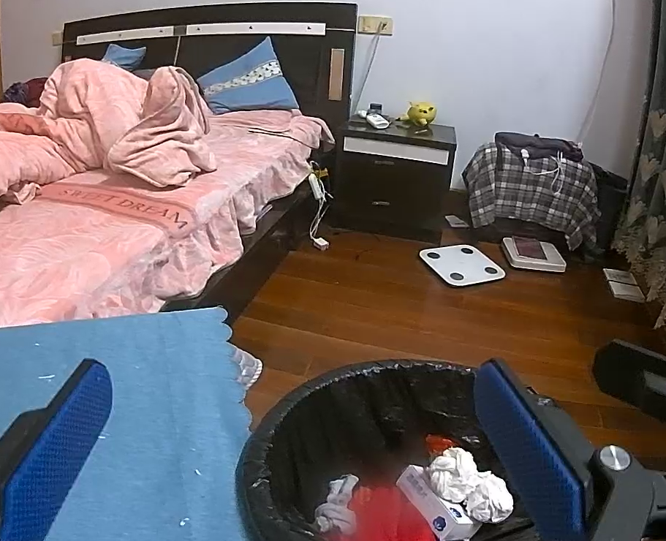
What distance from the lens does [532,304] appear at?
1.609 metres

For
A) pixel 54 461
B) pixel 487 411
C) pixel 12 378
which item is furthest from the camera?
pixel 12 378

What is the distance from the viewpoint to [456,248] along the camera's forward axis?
1.951 metres

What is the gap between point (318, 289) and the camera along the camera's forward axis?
163.1 centimetres

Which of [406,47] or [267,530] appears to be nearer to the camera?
[267,530]

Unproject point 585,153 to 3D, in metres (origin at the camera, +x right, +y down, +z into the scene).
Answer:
(1.282, -0.558, 1.950)

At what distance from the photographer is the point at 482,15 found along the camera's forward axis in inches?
71.51

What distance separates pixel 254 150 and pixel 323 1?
1.011m

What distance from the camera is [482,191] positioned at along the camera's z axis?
192.8 centimetres

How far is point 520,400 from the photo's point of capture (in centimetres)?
9.5

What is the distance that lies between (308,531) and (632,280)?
2.019 metres

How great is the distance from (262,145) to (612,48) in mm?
1765

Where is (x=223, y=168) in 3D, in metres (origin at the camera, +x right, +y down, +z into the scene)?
(-0.339, -0.317, 1.349)

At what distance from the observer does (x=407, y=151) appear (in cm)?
183.8

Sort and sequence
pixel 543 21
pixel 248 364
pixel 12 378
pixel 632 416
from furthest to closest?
pixel 543 21 → pixel 632 416 → pixel 248 364 → pixel 12 378

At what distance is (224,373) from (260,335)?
0.876m

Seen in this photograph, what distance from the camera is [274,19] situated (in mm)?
2011

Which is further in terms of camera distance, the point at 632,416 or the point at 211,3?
the point at 211,3

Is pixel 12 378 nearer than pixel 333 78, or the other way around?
pixel 12 378

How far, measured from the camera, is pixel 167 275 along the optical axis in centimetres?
99.0

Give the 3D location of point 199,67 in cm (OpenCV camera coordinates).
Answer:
(-71.2, -109.6, 218.4)

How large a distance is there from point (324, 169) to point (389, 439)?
5.225 feet

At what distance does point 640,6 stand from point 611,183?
938 millimetres
